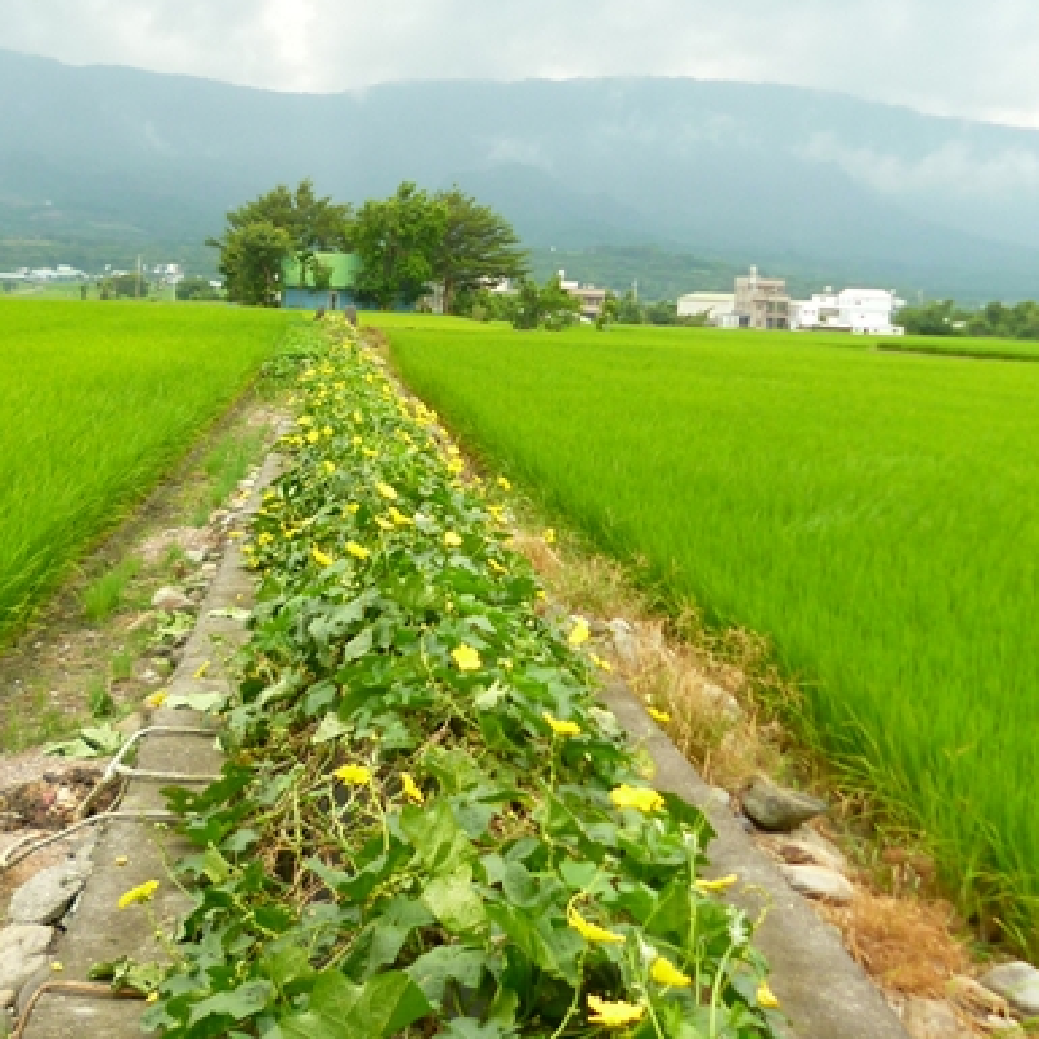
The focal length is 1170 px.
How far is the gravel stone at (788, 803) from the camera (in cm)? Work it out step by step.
Opposite edges: (746, 785), (824, 814)
Actual size ≈ 20.8 cm
Apparent size = √((824 − 746)² + (814 − 785)²) = 83 px
Distance = focal length × actual size / apparent size = 1170 × 20.8 / 83 = 293.2 cm
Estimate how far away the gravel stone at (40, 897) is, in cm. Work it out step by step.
Opposite edges: (69, 862), (23, 924)
Actual size ≈ 16.2 cm
Apparent size = √((69 − 23)² + (924 − 862)²) = 77 px
Distance = focal length × actual size / apparent size = 1170 × 16.2 / 77 = 246.2 cm
